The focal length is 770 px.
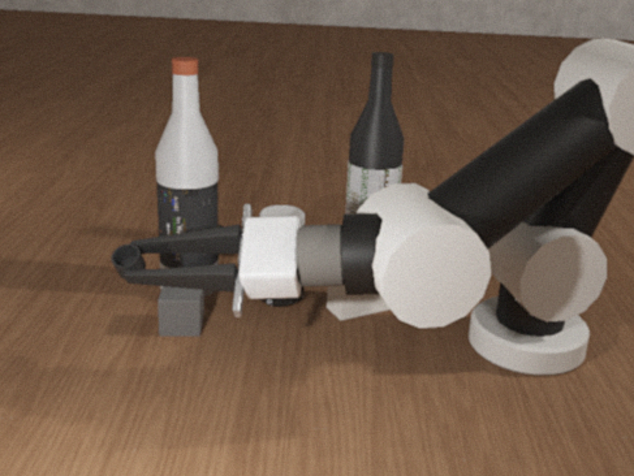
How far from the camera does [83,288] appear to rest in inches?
40.14

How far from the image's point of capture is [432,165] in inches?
62.32

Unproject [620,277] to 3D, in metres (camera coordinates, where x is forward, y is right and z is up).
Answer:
(1.111, 0.441, -0.058)

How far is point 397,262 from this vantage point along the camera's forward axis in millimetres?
681

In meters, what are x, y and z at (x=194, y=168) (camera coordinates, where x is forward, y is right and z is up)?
(0.937, -0.148, 0.084)

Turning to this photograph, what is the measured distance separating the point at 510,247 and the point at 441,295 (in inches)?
6.94

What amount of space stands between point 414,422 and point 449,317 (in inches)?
5.04

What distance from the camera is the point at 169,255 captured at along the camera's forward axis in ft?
3.228

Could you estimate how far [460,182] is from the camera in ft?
2.427

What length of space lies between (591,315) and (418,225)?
430 millimetres

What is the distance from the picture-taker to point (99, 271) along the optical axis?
3.503 feet

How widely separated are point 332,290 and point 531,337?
0.249 metres

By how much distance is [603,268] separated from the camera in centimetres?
83.3

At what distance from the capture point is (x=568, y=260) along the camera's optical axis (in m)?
0.819
